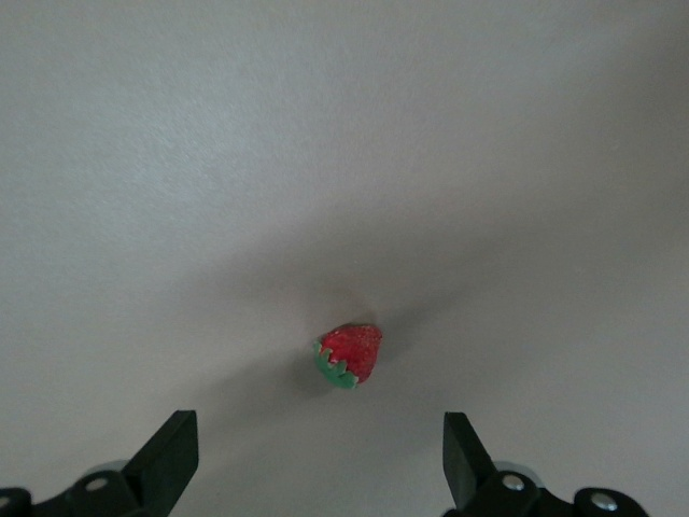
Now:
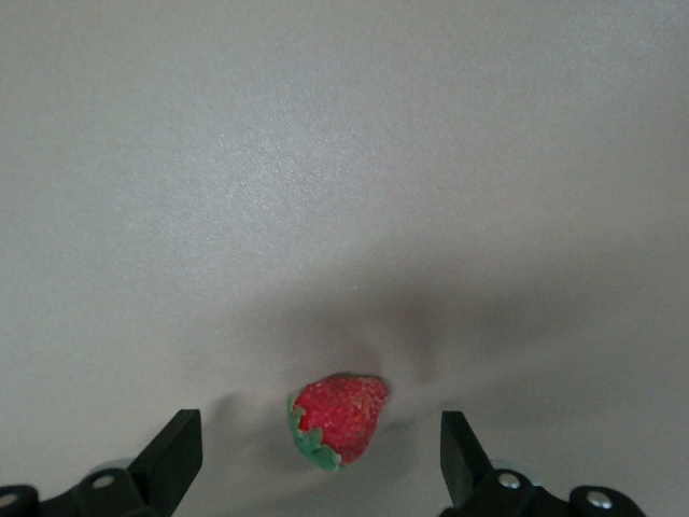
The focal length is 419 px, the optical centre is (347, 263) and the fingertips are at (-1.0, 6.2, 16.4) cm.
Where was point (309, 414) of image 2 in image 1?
[335, 351]
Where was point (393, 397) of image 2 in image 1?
[386, 338]
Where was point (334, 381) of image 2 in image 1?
[346, 329]
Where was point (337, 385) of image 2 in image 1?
[350, 331]
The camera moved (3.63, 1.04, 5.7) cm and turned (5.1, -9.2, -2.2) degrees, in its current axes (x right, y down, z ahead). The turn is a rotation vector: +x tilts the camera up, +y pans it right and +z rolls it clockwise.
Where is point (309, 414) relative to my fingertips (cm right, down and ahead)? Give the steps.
Same point in image 1: (335, 351)
Lens distortion: small
Corrected for the turn = (335, 351) rotated by (-5.1, 9.2, 2.2) degrees = (399, 392)
Parallax in x = 399 - 309 = 90 px
Pixels from centre = 399 - 347 = 52 px
Depth = (focal length * move right - pixels from centre * move ahead) / parallax = (419 * 3.63 - 52 * 5.7) / 90 = (1520.97 - 296.4) / 90 = 1224.57 / 90 = 13.6 cm
Right of the camera = (x - centre x) * depth / focal length = (309 - 347) * 13.6 / 419 = -1.2 cm
Down from the camera = (y - centre y) * depth / focal length = (414 - 263) * 13.6 / 419 = 4.9 cm
From the fingertips = (right, down, depth) - fingertips = (-1.2, 4.9, 13.6) - (-1.0, 6.2, 16.4) = (-0.2, -1.3, -2.8) cm
Between the fingers? maybe
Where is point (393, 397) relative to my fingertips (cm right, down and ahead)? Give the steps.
Same point in image 1: (386, 338)
Lens distortion: small
Corrected for the turn = (386, 338) rotated by (-5.1, 9.2, 2.2) degrees = (453, 383)
Parallax in x = 453 - 393 = 60 px
Pixels from centre = 453 - 347 = 106 px
Depth = (focal length * move right - pixels from centre * move ahead) / parallax = (419 * 3.63 - 106 * 5.7) / 60 = (1520.97 - 604.2) / 60 = 916.77 / 60 = 15.3 cm
Right of the camera = (x - centre x) * depth / focal length = (393 - 347) * 15.3 / 419 = 1.7 cm
Down from the camera = (y - centre y) * depth / focal length = (397 - 263) * 15.3 / 419 = 4.9 cm
From the fingertips = (right, down, depth) - fingertips = (1.7, 4.9, 15.3) - (-1.0, 6.2, 16.4) = (2.7, -1.3, -1.1) cm
Between the fingers? maybe
